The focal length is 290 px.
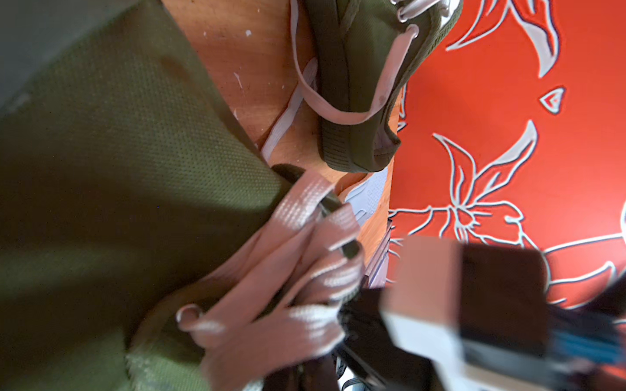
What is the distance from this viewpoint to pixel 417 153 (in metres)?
0.67

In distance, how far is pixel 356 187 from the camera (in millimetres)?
394

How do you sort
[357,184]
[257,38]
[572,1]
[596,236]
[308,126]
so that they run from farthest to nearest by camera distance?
[596,236] → [572,1] → [357,184] → [308,126] → [257,38]

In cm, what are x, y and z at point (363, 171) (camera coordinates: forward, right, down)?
(26.5, 4.5, -2.2)

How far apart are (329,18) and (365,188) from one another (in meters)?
0.27

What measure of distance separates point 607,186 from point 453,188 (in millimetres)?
246

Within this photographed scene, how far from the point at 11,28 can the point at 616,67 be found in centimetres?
73.2

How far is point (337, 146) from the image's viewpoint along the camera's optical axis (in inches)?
10.00

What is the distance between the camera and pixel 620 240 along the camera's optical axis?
0.56 meters

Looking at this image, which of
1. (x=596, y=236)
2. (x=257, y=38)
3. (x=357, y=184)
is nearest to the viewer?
(x=257, y=38)

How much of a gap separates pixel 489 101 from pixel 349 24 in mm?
522

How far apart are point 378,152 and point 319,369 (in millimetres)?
222

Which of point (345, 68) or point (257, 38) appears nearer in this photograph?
point (257, 38)

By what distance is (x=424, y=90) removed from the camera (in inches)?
24.78

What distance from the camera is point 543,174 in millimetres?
578

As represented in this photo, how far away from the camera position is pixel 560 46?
1.676ft

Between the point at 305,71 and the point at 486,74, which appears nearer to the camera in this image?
the point at 305,71

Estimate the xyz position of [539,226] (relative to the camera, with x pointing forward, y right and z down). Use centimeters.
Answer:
(60.8, 44.9, 5.5)

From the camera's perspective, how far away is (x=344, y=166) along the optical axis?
0.27 metres

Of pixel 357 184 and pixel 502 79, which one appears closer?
pixel 357 184

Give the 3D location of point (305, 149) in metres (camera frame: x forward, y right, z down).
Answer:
(0.254, -0.007, -0.039)

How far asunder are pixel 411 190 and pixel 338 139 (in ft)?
1.65

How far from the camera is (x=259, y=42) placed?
6.73 inches
